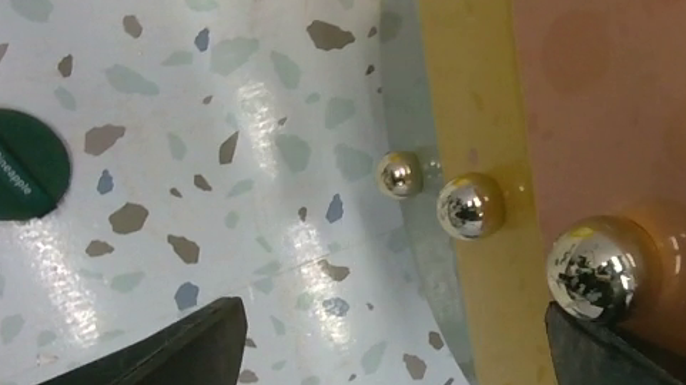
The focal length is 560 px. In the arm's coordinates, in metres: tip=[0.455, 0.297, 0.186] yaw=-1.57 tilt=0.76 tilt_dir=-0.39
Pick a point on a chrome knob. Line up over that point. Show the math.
Chrome knob: pixel (471, 206)
Going straight down, the gripper lands at: (293, 218)
Gap right in the image ≈ 0.035 m
Gap up in the image ≈ 0.023 m
Image right, in the arm's axes = (cos(yaw), sin(yaw)) = (cos(-1.57), sin(-1.57)) = (0.001, -1.000)
Image up, in the arm's axes = (-sin(yaw), cos(yaw)) = (1.000, 0.001)
Move = gap right * image right + gap up * image up = 0.035 * (0.001, -1.000) + 0.023 * (1.000, 0.001) = (0.023, -0.035) m
New position = tip + move = (0.455, 0.297) + (0.023, -0.035) = (0.478, 0.262) m
Distance to move = sqrt(0.023^2 + (-0.035)^2) = 0.042 m
Lined up already (within 0.02 m)? 0.042 >= 0.02, so no
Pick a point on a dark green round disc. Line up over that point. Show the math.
Dark green round disc: pixel (3, 160)
Going straight down, the gripper lands at: (293, 218)
Gap right in the image ≈ -0.131 m
Gap up in the image ≈ 0.035 m
Image right, in the arm's axes = (cos(yaw), sin(yaw)) = (cos(-1.57), sin(-1.57)) = (0.001, -1.000)
Image up, in the arm's axes = (-sin(yaw), cos(yaw)) = (1.000, 0.001)
Move = gap right * image right + gap up * image up = -0.131 * (0.001, -1.000) + 0.035 * (1.000, 0.001) = (0.035, 0.131) m
New position = tip + move = (0.455, 0.297) + (0.035, 0.131) = (0.490, 0.428) m
Distance to move = sqrt(0.035^2 + 0.131^2) = 0.136 m
Lined up already (within 0.02 m)? 0.136 >= 0.02, so no
